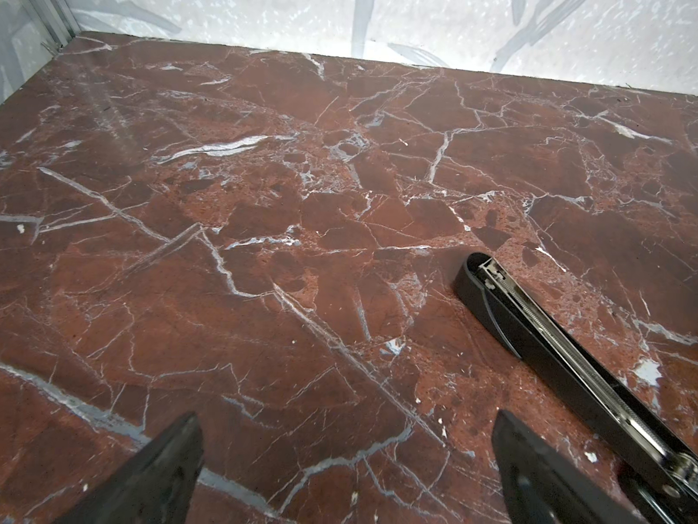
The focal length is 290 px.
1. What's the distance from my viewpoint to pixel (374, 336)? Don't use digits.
eight inches
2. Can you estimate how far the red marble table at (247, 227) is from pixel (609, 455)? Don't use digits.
eleven inches
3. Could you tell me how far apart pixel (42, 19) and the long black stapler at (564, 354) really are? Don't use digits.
twenty-five inches
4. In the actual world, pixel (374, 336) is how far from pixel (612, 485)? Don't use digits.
six inches
